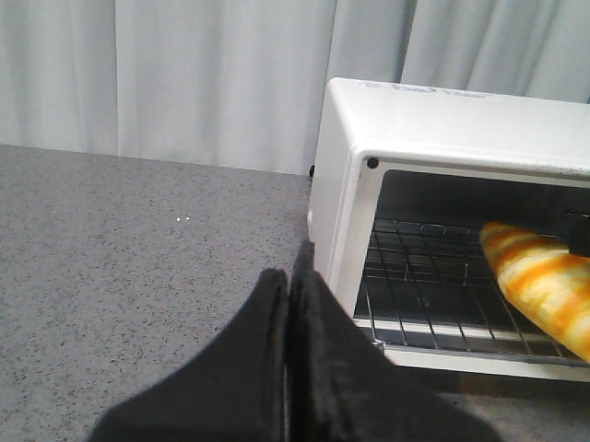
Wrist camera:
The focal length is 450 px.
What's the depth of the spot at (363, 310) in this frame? 39.3 cm
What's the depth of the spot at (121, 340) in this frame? 39.2 cm
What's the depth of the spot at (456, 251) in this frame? 50.8 cm
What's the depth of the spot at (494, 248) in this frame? 39.7 cm
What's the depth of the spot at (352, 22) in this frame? 63.8 cm
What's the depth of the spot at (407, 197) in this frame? 51.2 cm
